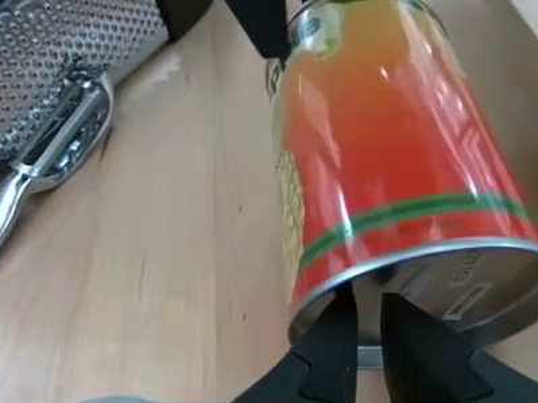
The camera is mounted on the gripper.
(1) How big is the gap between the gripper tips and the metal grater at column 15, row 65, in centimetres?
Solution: approx 17.8 centimeters
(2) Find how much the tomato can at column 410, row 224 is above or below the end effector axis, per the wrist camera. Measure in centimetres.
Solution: 2.7 centimeters up.
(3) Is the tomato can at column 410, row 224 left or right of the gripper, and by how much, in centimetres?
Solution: About 0.6 centimeters to the right, I think.
